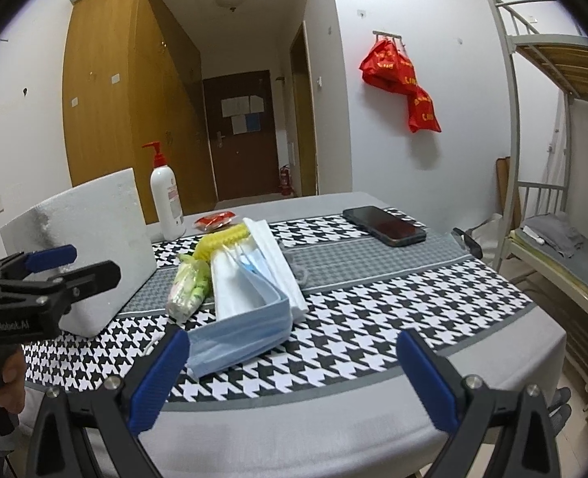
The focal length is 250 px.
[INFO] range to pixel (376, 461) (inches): 3.8
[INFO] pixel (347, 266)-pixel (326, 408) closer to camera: pixel (326, 408)
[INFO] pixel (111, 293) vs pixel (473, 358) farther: pixel (111, 293)
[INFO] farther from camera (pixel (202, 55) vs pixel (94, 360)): pixel (202, 55)
